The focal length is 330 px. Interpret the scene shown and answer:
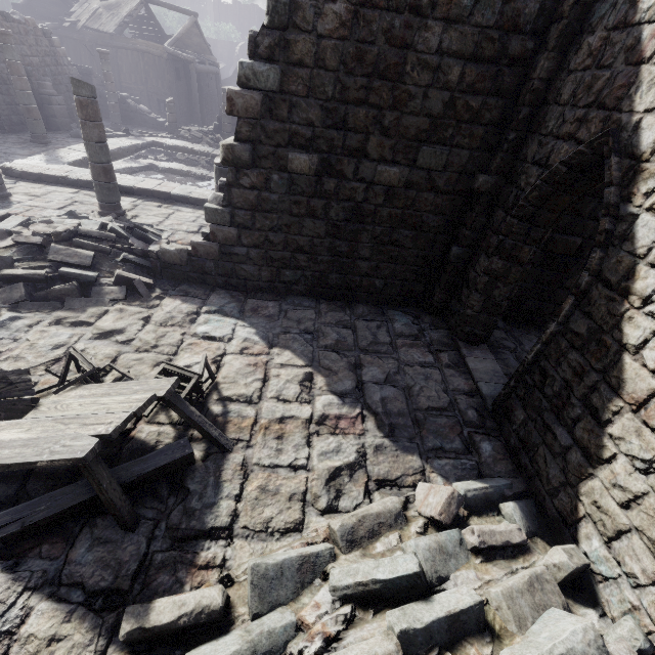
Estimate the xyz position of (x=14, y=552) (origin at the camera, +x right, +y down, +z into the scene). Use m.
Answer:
(-3.18, 2.28, 3.33)

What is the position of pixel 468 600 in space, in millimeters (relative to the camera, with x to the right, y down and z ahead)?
(1237, 2398, 2879)

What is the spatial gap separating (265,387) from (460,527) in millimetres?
3421

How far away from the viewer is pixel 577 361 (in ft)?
13.7

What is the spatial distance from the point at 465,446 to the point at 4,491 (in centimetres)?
602

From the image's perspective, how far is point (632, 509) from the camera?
3.29m

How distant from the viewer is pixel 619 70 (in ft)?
13.2

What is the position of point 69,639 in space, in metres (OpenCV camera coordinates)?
(-2.31, 2.78, 2.92)

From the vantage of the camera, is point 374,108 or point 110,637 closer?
point 110,637

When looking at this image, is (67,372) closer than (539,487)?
No

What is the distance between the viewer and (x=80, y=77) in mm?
20672

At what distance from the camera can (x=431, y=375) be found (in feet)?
21.0

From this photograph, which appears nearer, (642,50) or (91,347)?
(642,50)

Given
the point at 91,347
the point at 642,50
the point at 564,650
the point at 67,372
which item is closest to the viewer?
the point at 564,650

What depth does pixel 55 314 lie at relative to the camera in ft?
20.3

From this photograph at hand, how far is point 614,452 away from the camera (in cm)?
355

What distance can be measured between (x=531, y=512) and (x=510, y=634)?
1.88m

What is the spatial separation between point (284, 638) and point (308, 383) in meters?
3.43

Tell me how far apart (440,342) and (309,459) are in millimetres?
4088

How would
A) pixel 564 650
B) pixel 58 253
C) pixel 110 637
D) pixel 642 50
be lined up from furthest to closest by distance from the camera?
pixel 58 253, pixel 642 50, pixel 110 637, pixel 564 650

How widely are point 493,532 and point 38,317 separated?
26.2 ft

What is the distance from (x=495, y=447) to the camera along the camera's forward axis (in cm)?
522

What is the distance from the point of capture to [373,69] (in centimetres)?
547
